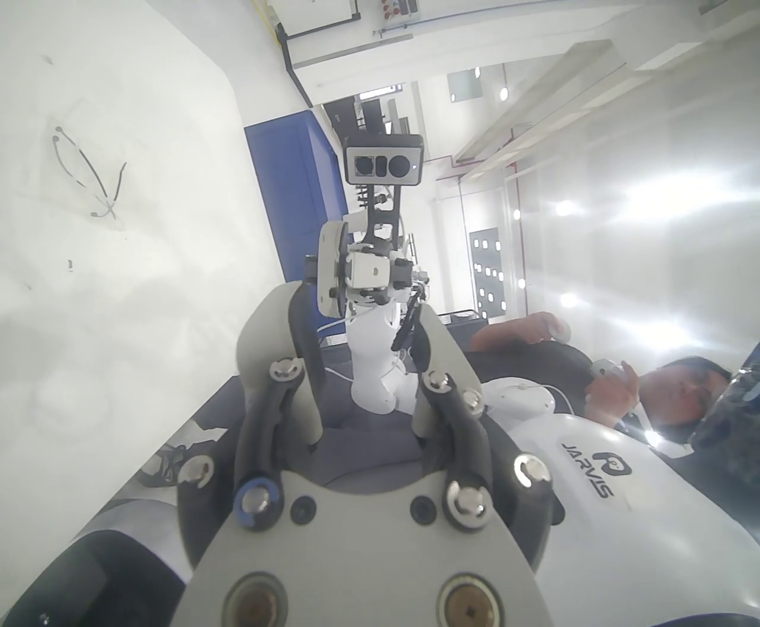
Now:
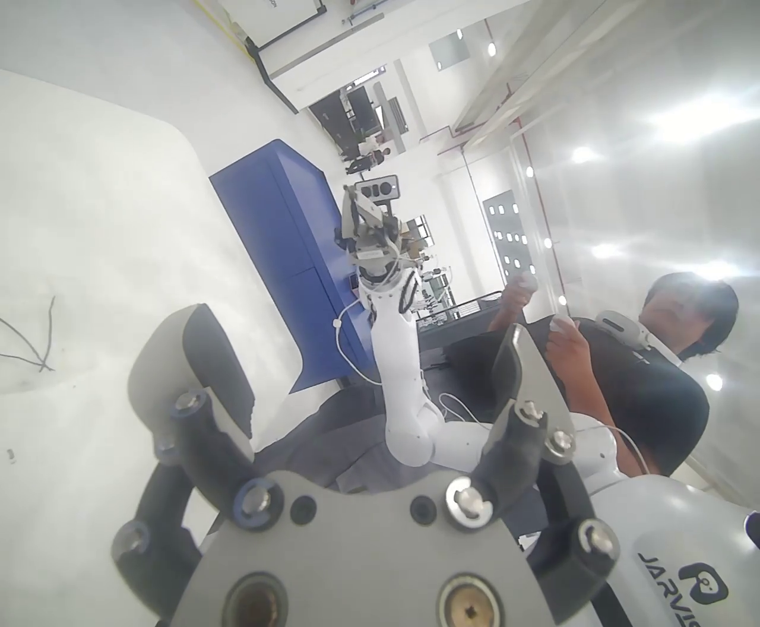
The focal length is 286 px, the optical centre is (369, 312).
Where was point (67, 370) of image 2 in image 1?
[124, 224]
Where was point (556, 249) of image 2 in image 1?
[528, 291]
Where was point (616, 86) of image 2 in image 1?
[607, 151]
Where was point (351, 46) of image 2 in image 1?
[377, 58]
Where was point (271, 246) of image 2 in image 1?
[284, 203]
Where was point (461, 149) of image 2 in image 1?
[458, 179]
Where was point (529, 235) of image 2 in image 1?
[506, 273]
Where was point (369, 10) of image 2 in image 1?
[400, 28]
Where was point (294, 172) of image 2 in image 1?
[316, 146]
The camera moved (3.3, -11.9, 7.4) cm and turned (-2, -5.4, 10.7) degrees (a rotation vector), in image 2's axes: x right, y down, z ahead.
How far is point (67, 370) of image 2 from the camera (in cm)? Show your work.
Match in image 1: (124, 224)
Lens distortion: too large to triangulate
Estimated depth ≈ 26.1 cm
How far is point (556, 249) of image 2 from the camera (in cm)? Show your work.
Match in image 1: (528, 291)
Lens distortion: small
With the camera's turn undone = (528, 291) rotated by (2, 5.4, -10.7) degrees = (558, 246)
Parallax in y = 246 - 249 = -3 px, too small to triangulate
Estimated depth ≈ 579.2 cm
